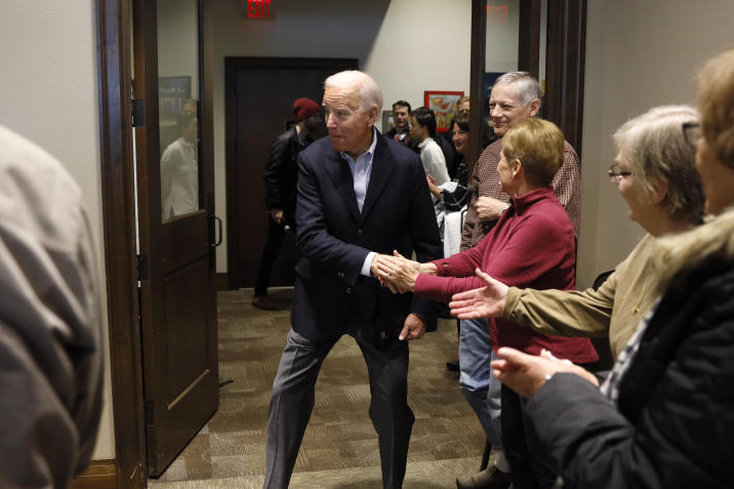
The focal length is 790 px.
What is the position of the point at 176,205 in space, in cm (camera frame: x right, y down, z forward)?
(-84, -17, 345)

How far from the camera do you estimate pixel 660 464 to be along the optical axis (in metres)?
0.96

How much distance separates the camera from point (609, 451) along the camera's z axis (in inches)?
41.3

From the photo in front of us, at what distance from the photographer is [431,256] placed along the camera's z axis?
278 centimetres

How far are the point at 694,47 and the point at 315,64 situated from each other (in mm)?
4457

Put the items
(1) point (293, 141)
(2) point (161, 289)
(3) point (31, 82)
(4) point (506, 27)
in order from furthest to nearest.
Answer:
1. (1) point (293, 141)
2. (4) point (506, 27)
3. (2) point (161, 289)
4. (3) point (31, 82)

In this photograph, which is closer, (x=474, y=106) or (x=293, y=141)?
(x=474, y=106)

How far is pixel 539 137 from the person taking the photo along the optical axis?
233 centimetres

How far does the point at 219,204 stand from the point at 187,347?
368 centimetres

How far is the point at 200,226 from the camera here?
366 cm

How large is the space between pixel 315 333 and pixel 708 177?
1791 mm

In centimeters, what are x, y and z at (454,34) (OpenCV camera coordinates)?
(80, -194, 733)

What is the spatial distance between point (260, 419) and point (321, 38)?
4228 millimetres

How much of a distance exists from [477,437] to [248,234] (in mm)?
3985

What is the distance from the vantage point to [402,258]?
2570mm

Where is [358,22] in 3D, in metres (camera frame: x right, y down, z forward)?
(-0.08, -2.02, 7.16)

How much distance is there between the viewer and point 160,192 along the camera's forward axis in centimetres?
322

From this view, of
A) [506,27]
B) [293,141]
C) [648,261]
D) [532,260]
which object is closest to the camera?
[648,261]

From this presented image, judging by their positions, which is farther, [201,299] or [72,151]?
[201,299]

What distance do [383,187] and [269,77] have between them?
467 cm

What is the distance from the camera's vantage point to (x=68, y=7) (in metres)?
2.72

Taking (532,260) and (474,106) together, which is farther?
(474,106)

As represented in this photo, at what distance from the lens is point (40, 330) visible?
854 mm
